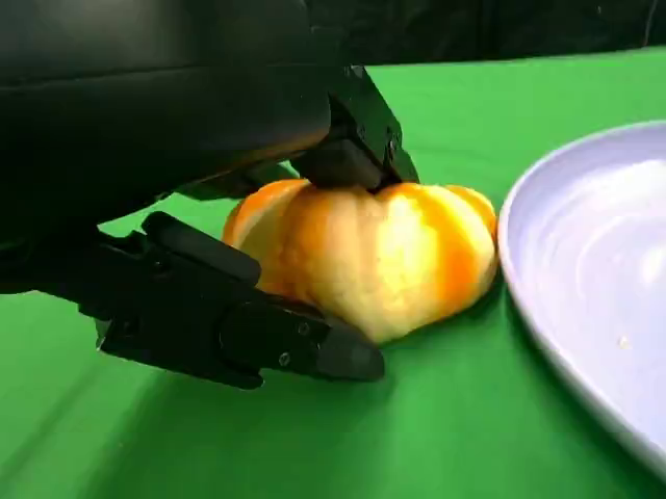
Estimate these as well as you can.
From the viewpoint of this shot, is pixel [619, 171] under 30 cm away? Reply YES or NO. YES
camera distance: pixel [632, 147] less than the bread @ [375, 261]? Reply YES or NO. NO
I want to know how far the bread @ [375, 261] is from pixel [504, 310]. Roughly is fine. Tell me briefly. roughly 6 cm
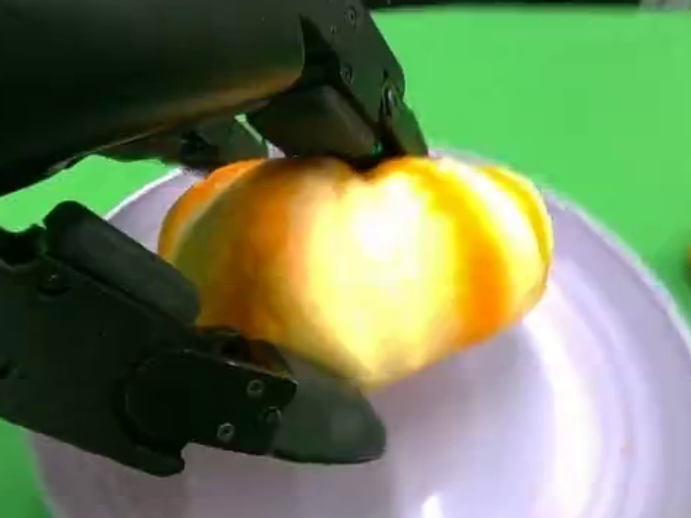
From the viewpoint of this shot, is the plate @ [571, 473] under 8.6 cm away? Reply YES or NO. NO
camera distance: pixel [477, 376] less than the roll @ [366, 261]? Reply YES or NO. NO
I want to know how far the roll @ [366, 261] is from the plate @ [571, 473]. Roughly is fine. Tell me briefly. roughly 10 cm
